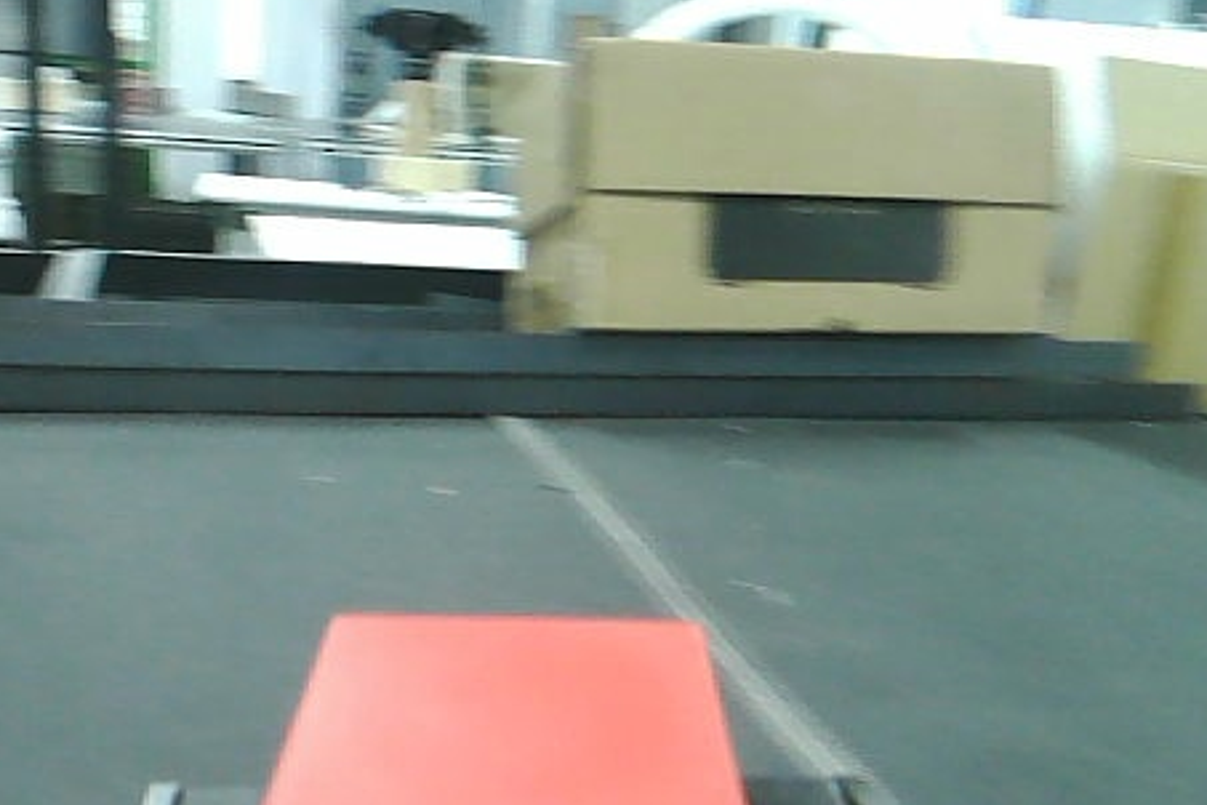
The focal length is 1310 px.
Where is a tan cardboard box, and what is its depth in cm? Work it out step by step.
Position in the image: (712, 187)
Edges: (524, 184), (1054, 188)
Size in the image = √((1054 − 524)² + (188 − 184)²) = 530 px
True size ≈ 48.3 cm
Depth = focal length × true size ÷ size in the image = 1310 × 48.3 ÷ 530 = 119.4 cm
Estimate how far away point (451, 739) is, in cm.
10.1
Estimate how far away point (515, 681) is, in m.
0.110
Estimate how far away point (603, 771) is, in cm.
9.8
